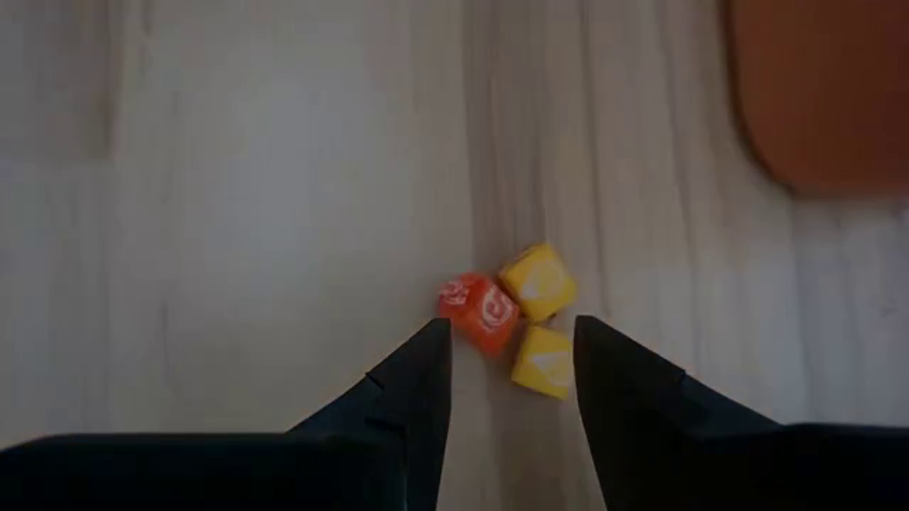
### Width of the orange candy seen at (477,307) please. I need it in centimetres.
1.8

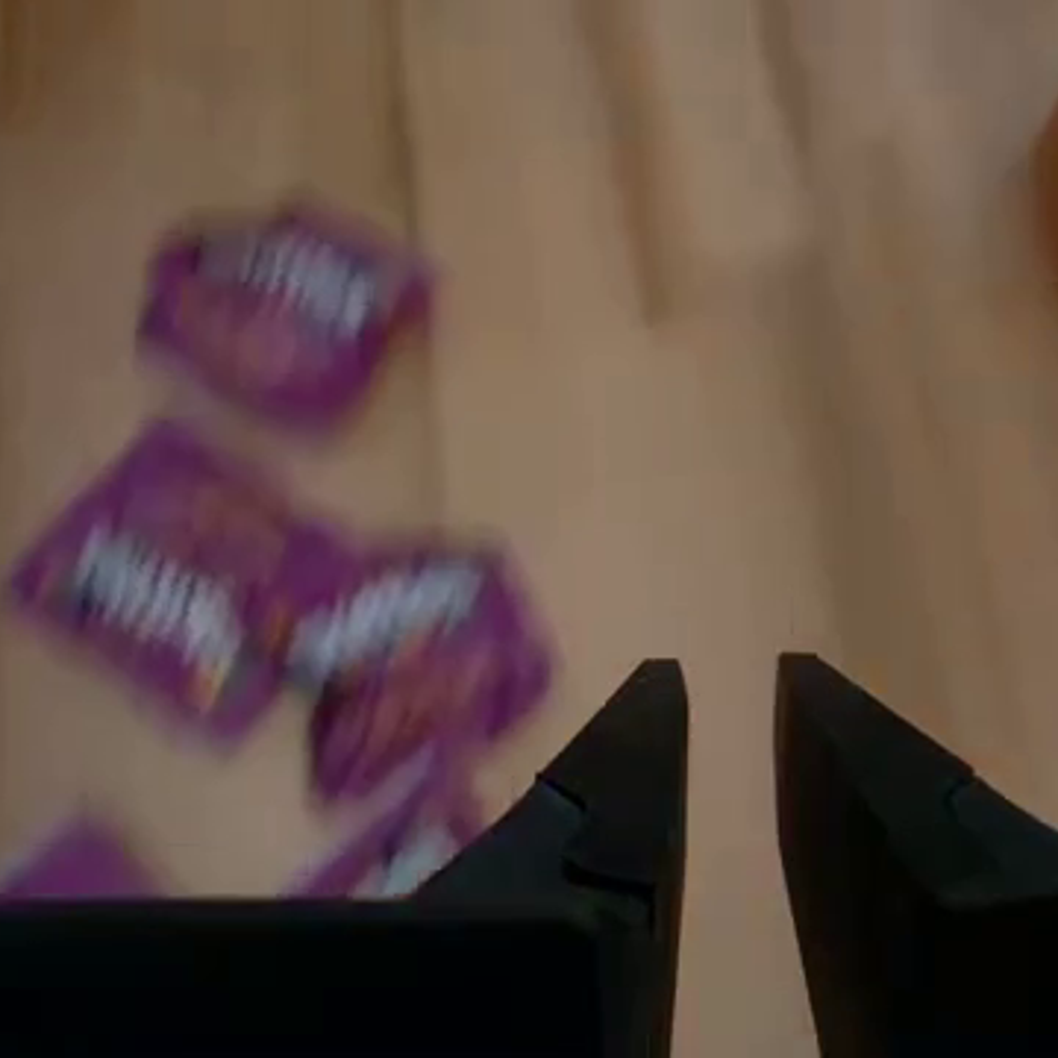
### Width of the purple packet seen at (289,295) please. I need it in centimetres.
8.1

